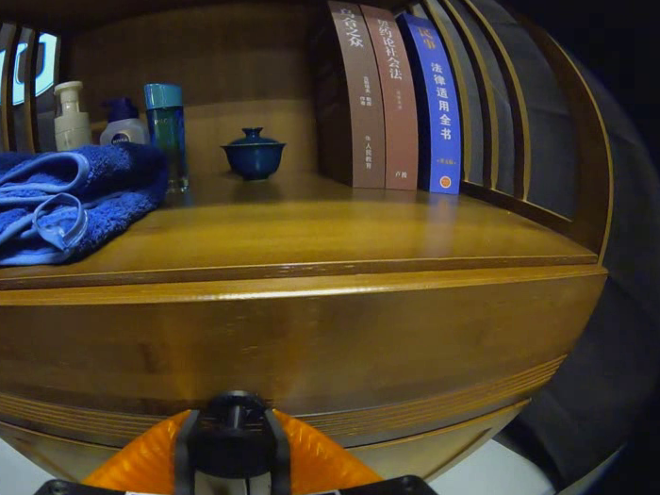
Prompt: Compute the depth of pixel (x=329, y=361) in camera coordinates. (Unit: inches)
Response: 5 inches

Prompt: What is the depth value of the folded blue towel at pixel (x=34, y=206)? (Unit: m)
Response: 0.11 meters

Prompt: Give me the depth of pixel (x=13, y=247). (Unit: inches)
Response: 4 inches

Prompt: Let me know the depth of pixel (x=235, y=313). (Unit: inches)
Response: 4 inches

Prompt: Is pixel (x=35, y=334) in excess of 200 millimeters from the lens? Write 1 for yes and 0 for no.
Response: 0

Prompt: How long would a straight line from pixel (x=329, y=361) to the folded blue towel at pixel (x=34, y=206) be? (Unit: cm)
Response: 17 centimeters

